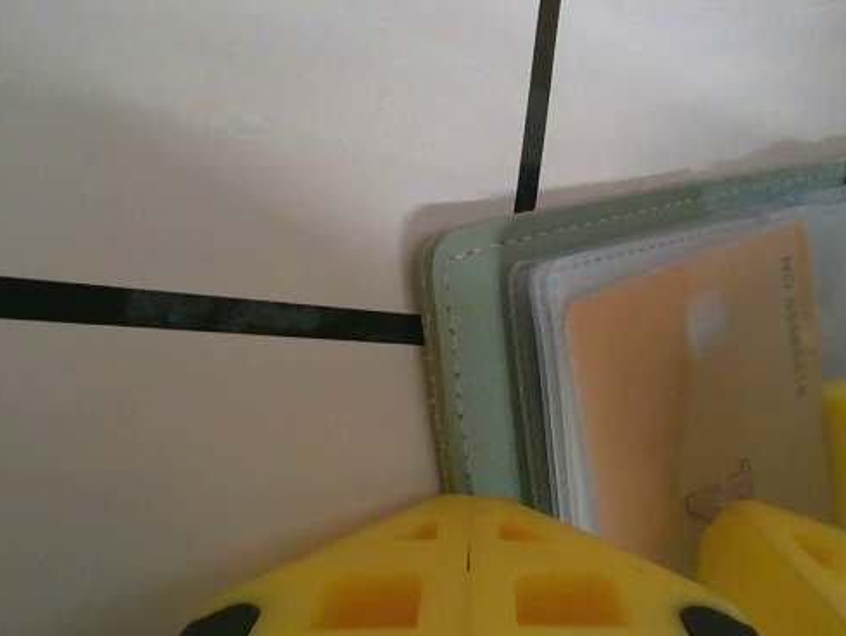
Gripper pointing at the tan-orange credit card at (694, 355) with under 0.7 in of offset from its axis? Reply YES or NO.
NO
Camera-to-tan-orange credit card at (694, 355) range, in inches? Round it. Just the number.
4
